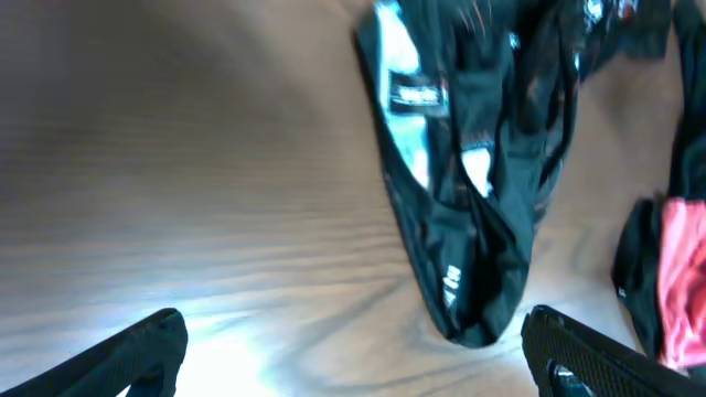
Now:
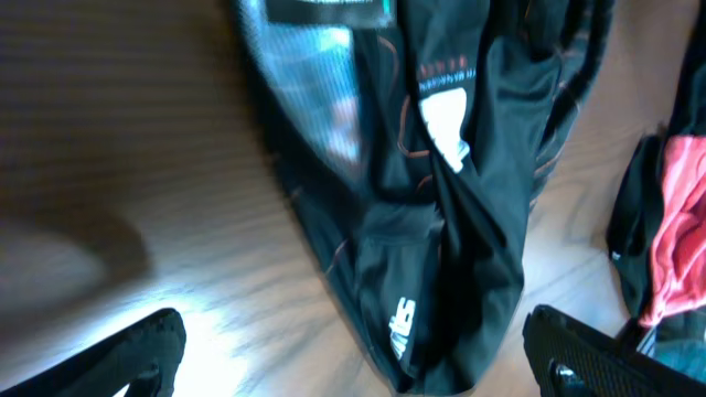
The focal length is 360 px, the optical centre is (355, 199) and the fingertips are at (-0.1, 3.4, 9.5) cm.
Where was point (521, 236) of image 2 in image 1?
[528, 243]
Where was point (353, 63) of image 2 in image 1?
[427, 135]
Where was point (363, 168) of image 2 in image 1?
[430, 189]
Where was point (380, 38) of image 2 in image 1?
[440, 121]
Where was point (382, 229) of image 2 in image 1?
[441, 222]
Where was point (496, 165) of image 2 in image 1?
[507, 197]
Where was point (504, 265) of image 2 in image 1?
[515, 255]
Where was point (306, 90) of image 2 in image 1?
[405, 146]
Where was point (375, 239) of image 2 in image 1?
[437, 227]
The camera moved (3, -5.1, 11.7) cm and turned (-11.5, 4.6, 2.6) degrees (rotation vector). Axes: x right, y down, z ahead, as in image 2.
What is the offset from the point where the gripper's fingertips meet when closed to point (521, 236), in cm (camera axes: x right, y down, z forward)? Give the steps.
Match in image 1: (528, 243)
Lens distortion: small
With the camera's turn undone = (528, 243) rotated by (11.5, -4.6, -2.6) degrees = (493, 163)
Disparity in y = 163 - 236 = -73 px
Pixels from centre = 163 - 199 = -36 px
Depth = (focal length * move down - pixels from centre * move ahead) / disparity = (360 * (-5.1) - (-36) * 11.7) / (-73) = (-1836 - (-421.2)) / (-73) = -1414.8 / (-73) = 19.4 cm
Right of the camera = (x - centre x) * depth / focal length = (521 - 355) * 19.4 / 360 = 8.9 cm
Down from the camera = (y - centre y) * depth / focal length = (236 - 199) * 19.4 / 360 = 2.0 cm
Offset = (right, down, depth) - fingertips = (8.9, 2.0, 19.4) - (-0.1, 3.4, 9.5) = (9.0, -1.4, 9.9) cm
Between the fingers? no
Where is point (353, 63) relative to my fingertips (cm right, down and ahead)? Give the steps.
Match in image 1: (427, 135)
Lens distortion: small
With the camera's turn undone = (427, 135) rotated by (11.5, -4.6, -2.6) degrees = (396, 55)
Disparity in x = 396 - 353 = 43 px
Pixels from centre = 396 - 355 = 41 px
Depth = (focal length * move right - pixels from centre * move ahead) / disparity = (360 * 3 - 41 * 11.7) / 43 = (1080 - 479.7) / 43 = 600.3 / 43 = 14.0 cm
Right of the camera = (x - centre x) * depth / focal length = (353 - 355) * 14.0 / 360 = -0.1 cm
Down from the camera = (y - centre y) * depth / focal length = (63 - 199) * 14.0 / 360 = -5.3 cm
Offset = (right, down, depth) - fingertips = (-0.1, -5.3, 14.0) - (-0.1, 3.4, 9.5) = (0.0, -8.7, 4.5) cm
Between the fingers? no
